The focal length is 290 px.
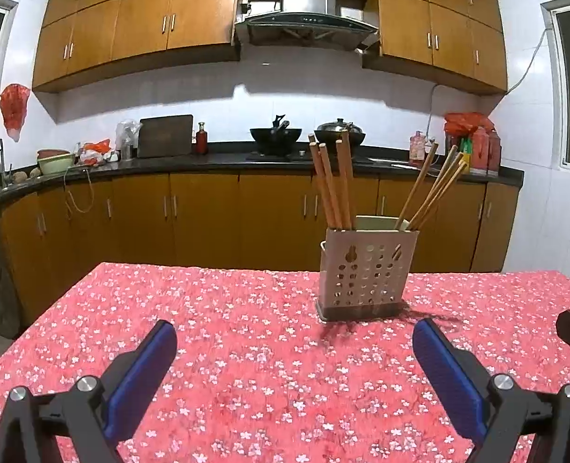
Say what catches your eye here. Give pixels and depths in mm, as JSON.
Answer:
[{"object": "beige perforated plastic utensil holder", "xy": [365, 271], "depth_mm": 375}]

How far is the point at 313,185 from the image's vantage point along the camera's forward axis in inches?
57.14

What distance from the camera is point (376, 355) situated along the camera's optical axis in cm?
32.1

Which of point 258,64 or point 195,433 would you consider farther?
point 258,64

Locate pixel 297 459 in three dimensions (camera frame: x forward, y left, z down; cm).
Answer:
(18.8, -0.9, 19.4)

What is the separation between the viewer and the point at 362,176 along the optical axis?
1.452m

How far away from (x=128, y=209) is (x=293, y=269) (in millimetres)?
991

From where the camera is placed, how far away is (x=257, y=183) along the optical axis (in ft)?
4.707

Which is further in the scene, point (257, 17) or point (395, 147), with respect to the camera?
point (395, 147)

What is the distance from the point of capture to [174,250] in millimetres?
1518

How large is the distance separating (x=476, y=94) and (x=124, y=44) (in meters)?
2.617

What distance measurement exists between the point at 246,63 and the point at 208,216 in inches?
44.13

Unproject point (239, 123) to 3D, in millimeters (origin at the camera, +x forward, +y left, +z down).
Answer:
(1856, 314, -741)

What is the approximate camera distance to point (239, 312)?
16.25 inches

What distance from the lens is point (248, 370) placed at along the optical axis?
0.976 feet

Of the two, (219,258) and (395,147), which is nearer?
(219,258)

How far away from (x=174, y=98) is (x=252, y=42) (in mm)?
661

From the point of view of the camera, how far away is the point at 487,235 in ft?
5.227
